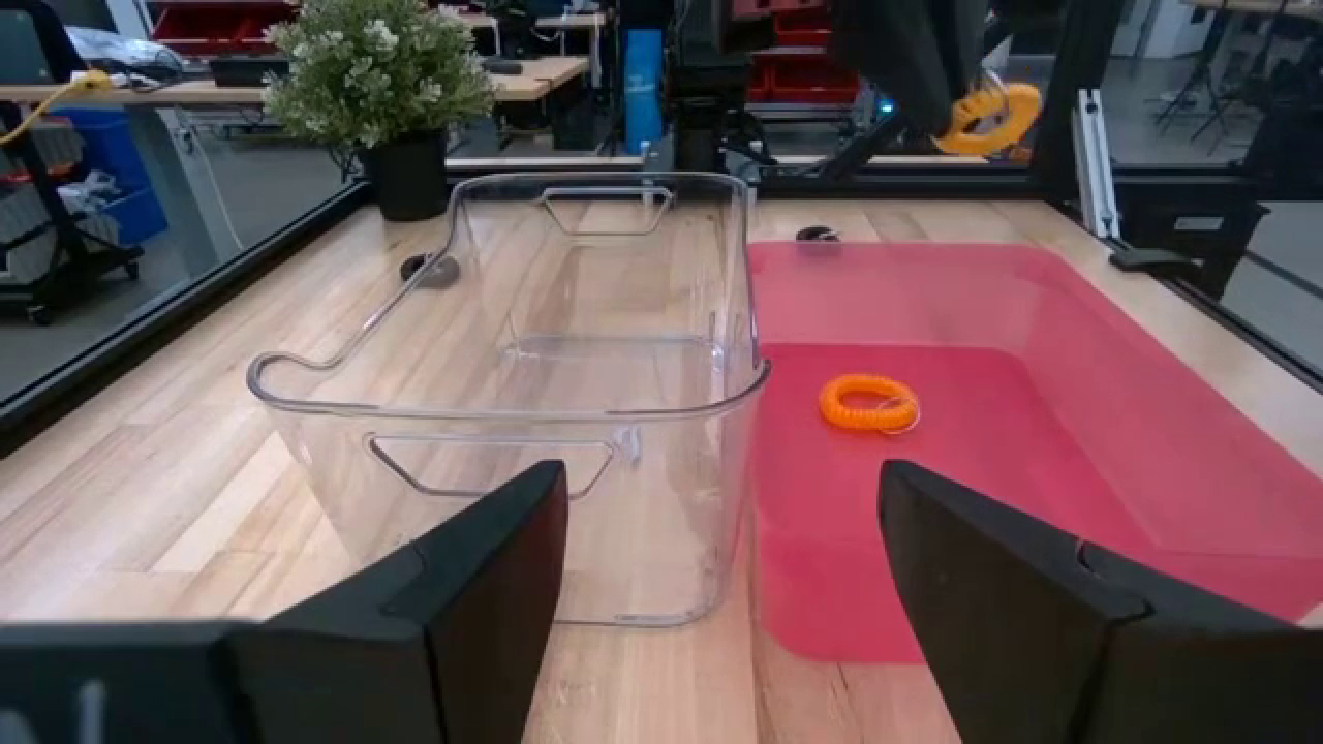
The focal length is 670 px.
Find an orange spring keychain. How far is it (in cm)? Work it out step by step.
Position in the image: (889, 420)
Edges: (819, 397), (918, 408)
Size in the image = √((918 - 819)² + (408 - 397)²) = 100 px
Actual size ≈ 5.3 cm
Depth = focal length × actual size / size in the image = 670 × 5.3 / 100 = 35.5 cm
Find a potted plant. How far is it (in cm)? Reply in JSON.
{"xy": [387, 81], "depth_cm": 57.9}
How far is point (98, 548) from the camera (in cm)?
29.9
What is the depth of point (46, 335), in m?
2.498
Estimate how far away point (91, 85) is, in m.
2.075
